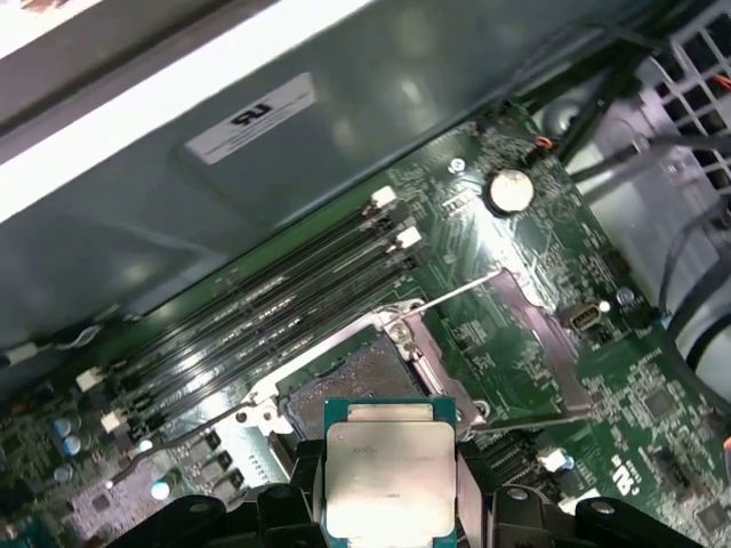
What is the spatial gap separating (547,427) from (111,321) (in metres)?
0.203

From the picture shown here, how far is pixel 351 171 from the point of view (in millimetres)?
193

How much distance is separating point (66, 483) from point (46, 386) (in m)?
0.045

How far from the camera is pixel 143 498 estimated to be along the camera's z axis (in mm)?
205

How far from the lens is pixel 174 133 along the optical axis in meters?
0.085

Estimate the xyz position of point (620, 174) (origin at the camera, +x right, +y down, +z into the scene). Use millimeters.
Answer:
(132, -54, 231)

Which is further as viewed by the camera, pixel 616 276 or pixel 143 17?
pixel 616 276

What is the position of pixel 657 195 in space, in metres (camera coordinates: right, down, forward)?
(0.151, -0.042, 0.230)

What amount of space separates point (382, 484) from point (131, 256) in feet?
0.353

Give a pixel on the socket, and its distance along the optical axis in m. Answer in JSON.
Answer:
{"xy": [363, 383], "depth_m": 0.205}

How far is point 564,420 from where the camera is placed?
0.688ft

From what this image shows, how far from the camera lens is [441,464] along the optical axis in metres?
0.149

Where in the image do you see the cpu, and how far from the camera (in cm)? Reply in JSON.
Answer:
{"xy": [390, 467], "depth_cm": 14.9}

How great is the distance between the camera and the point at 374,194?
0.637ft

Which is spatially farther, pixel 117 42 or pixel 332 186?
pixel 332 186

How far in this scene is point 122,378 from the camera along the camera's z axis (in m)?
0.199

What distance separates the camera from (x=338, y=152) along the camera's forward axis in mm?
157

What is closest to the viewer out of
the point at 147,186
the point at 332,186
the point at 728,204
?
the point at 147,186

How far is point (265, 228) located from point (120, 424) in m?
0.103
